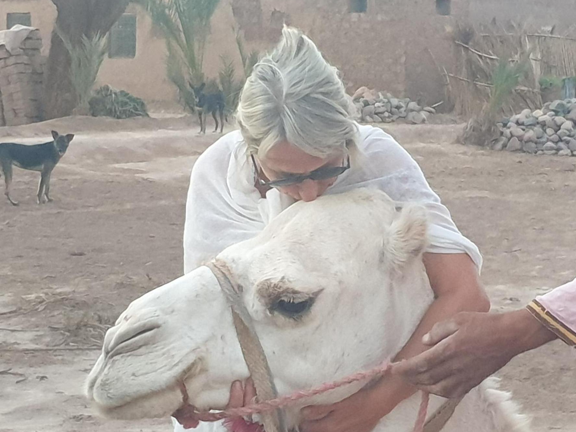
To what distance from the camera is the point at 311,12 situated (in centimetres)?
1977

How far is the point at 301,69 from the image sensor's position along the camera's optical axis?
190cm

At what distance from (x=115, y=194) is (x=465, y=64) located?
10448 mm

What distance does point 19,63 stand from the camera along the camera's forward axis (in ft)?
50.5

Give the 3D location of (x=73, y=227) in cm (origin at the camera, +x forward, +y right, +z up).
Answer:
(853, -201, -11)

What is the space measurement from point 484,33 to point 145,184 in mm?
10806

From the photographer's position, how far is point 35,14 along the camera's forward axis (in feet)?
65.5

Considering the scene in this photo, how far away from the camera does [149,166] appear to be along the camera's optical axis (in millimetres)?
11381

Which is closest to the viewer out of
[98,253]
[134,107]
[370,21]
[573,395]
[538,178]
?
[573,395]

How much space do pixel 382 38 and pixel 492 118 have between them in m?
5.87

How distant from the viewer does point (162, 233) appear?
842 cm

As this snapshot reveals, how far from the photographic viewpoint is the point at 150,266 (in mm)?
7330

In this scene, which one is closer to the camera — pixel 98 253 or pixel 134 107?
pixel 98 253

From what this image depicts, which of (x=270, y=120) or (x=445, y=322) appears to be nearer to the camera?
(x=445, y=322)

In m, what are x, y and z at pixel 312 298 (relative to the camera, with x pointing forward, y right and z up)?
(1.65, 0.04, -0.15)

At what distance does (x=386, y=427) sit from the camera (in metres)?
1.78

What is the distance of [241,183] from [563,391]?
3106 millimetres

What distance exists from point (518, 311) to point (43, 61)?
50.3ft

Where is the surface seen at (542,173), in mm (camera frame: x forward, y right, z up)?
(11643, 3241, 535)

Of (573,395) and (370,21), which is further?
(370,21)

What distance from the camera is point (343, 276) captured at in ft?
5.57

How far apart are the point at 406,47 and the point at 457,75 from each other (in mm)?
1215

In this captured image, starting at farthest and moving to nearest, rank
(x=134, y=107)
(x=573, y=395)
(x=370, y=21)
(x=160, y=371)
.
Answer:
(x=370, y=21) > (x=134, y=107) > (x=573, y=395) > (x=160, y=371)
